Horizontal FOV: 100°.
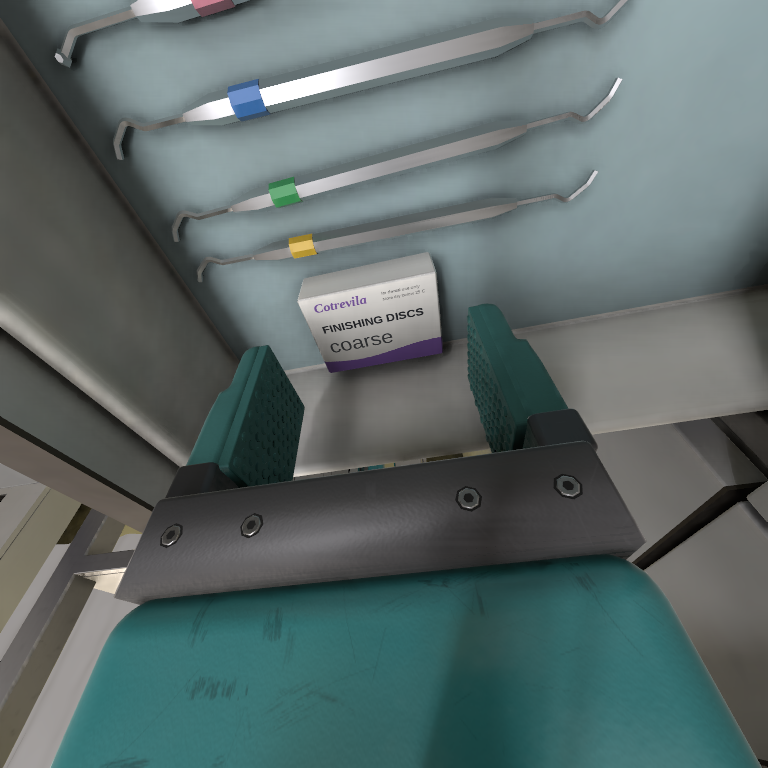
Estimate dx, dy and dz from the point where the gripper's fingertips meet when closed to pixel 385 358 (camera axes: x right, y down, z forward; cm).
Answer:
(0.4, -0.4, 3.2)

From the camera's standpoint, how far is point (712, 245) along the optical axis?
14.9cm

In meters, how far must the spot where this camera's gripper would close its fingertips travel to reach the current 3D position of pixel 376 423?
0.037

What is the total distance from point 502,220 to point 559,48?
2.00 inches

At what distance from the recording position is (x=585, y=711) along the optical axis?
1.54 inches

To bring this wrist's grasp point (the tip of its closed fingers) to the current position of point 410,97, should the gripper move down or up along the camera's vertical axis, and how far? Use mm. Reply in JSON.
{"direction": "up", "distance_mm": 87}

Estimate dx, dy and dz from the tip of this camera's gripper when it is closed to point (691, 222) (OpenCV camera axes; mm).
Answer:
(138, -62, 10)

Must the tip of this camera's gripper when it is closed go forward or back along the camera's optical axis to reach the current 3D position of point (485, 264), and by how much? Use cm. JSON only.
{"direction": "forward", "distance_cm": 2.0}

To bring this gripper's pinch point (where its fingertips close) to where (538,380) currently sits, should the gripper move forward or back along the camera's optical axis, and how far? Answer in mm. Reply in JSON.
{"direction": "back", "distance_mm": 47}

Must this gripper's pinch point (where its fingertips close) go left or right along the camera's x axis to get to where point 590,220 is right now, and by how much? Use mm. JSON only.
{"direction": "right", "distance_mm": 92}

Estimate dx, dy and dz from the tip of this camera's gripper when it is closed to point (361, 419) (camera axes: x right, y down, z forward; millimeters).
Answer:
(-8, 26, 28)

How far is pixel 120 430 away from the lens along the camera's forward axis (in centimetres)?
11.9

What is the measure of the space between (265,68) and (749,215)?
20.1 cm

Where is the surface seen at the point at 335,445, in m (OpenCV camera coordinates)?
(-0.023, 0.029, 0.151)

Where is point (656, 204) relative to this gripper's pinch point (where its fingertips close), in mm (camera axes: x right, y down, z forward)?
(117, -67, 4)

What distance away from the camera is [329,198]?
5.04 inches

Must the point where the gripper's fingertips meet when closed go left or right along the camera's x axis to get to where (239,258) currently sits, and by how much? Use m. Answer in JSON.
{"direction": "left", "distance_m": 0.059}

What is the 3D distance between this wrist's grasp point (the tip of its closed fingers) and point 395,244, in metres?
0.055

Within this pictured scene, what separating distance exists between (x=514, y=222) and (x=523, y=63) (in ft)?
0.162

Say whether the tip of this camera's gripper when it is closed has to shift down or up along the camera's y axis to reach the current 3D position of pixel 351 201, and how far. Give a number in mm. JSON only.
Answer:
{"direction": "up", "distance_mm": 64}
